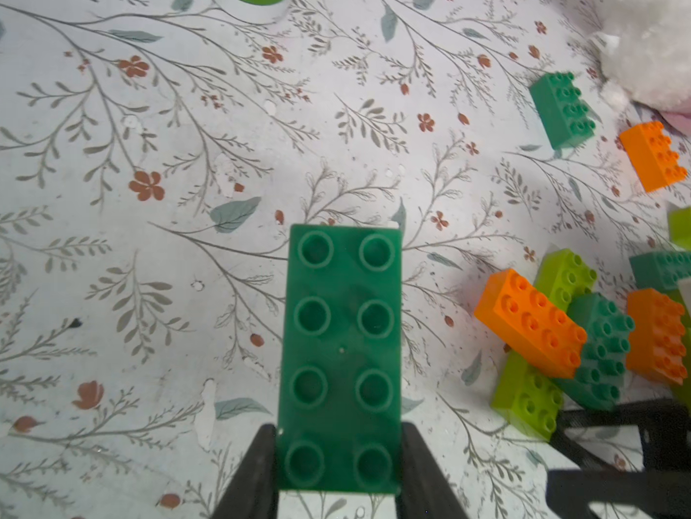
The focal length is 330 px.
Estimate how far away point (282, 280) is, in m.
0.197
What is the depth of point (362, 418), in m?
0.080
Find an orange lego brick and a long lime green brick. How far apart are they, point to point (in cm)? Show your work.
Orange lego brick: at (516, 310), depth ≈ 19.4 cm
Long lime green brick: at (529, 398), depth ≈ 20.3 cm
Gap in the image plane ≈ 5.4 cm
Depth gap = 20.3 - 19.4 = 0.9 cm
Total distance = √(gap in the image plane² + depth gap²) = √(5.4² + 0.9²) = 5.5 cm
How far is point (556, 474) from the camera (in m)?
0.155
